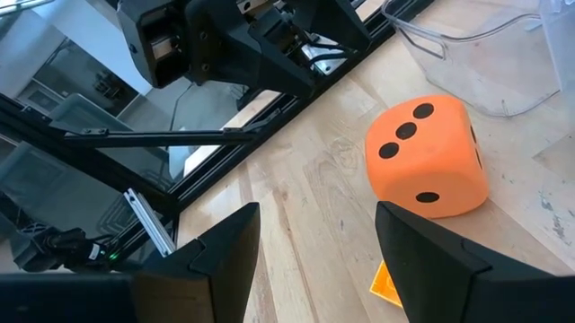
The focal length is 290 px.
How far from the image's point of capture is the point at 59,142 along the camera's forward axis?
0.453 meters

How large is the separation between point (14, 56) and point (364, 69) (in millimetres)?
5499

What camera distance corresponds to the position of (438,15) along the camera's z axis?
0.432 m

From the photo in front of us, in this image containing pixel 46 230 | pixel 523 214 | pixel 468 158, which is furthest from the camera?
pixel 46 230

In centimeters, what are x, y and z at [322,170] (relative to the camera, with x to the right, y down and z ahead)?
(4.7, 1.0, 39.7)

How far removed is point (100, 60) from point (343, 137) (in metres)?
5.217

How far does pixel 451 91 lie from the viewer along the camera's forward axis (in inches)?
12.98

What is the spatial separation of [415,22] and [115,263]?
771 millimetres

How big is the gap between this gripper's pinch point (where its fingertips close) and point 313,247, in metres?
0.237

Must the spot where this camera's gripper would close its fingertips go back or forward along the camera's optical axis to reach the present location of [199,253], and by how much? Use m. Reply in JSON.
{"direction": "back", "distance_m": 0.044}

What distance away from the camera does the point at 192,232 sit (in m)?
0.520

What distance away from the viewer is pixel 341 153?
0.393m

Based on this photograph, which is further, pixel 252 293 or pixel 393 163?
pixel 252 293

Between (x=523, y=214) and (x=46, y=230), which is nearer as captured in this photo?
(x=523, y=214)

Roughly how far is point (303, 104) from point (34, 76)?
5.410 metres

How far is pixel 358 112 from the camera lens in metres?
0.421

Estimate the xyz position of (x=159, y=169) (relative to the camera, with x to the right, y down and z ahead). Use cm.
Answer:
(-48.6, 2.2, 109.4)

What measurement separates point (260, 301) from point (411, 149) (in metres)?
0.240

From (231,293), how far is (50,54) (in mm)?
5618

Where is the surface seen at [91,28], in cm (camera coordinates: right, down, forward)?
(-288.1, -198.2, 420.4)

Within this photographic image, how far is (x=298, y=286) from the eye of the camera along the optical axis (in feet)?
1.027

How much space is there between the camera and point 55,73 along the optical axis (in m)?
4.304

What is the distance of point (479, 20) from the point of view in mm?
373

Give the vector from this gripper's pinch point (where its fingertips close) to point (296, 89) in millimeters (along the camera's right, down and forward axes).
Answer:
(-5, -65, 71)

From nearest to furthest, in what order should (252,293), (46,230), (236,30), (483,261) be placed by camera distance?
1. (483,261)
2. (236,30)
3. (252,293)
4. (46,230)

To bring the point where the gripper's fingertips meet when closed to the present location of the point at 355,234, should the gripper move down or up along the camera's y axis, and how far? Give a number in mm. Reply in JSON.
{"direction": "down", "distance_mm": 57}

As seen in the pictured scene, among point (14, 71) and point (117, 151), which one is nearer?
point (117, 151)
